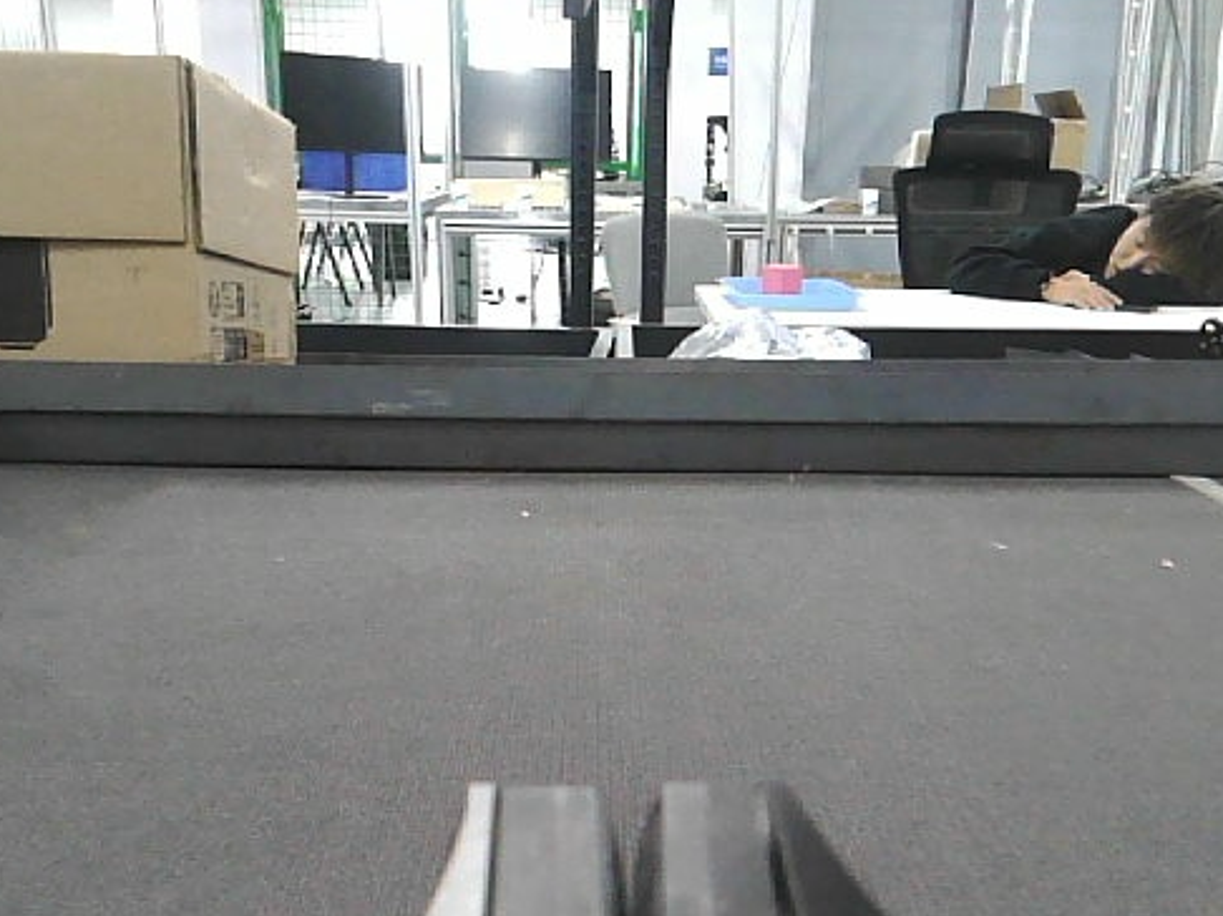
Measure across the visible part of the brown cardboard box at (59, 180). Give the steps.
Physical size ≈ 21.0 cm
Endpoints: (59, 54), (59, 358)
Size in the image = 358 - 54 = 304 px
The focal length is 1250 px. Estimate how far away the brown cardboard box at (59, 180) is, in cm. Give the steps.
Distance = focal length · physical size / size in the image = 1250 · 21.0 / 304 = 86.3 cm
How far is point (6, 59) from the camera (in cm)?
87.0
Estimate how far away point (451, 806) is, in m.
0.455
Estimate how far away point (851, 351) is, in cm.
156.7
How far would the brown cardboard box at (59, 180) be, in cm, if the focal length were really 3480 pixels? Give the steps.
Distance = focal length · physical size / size in the image = 3480 · 21.0 / 304 = 240.4 cm
